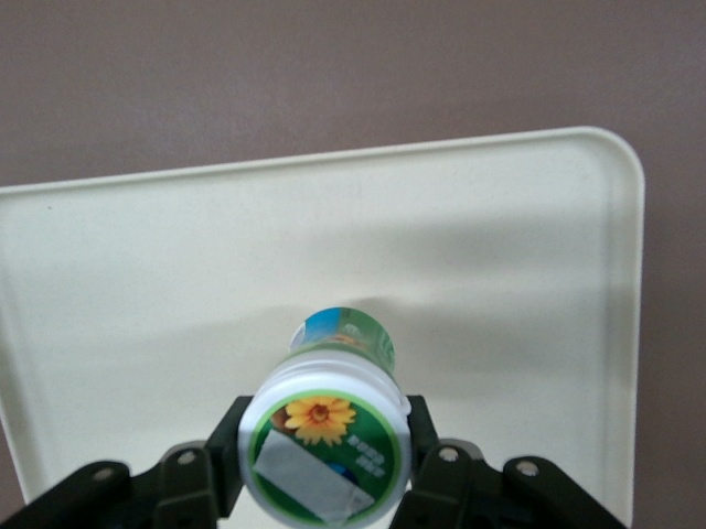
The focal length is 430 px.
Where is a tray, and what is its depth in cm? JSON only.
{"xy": [158, 291], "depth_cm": 25.5}
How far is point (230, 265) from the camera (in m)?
0.250
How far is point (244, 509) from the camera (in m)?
0.283
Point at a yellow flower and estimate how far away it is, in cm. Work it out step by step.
Location: (317, 418)
Edges: (288, 419), (351, 422)
Size in the image = √((351 − 288)² + (422 − 419)²) = 63 px
Actual size ≈ 1.8 cm
Distance = focal length × actual size / size in the image = 430 × 1.8 / 63 = 12.3 cm
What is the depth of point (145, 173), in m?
0.236
